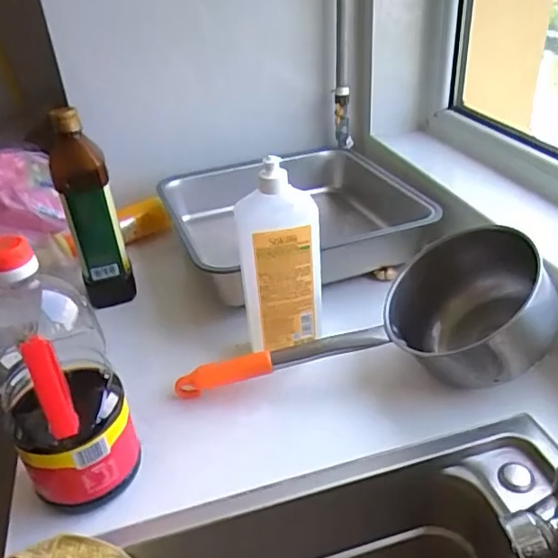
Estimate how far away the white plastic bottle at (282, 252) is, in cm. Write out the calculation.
Opposite edges: (267, 155), (291, 346)
Real span ≈ 21.7 cm
Span in pixels = sqrt((291 - 267)^2 + (346 - 155)^2) = 193 px
Focal length ≈ 550 px
Distance from the camera = focal length * real span / span in pixels = 550 * 21.7 / 193 = 61.8 cm
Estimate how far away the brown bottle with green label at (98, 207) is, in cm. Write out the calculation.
Opposite edges: (61, 106), (112, 306)
Real span ≈ 27.7 cm
Span in pixels = sqrt((112 - 61)^2 + (306 - 106)^2) = 206 px
Distance from the camera = focal length * real span / span in pixels = 550 * 27.7 / 206 = 74.0 cm
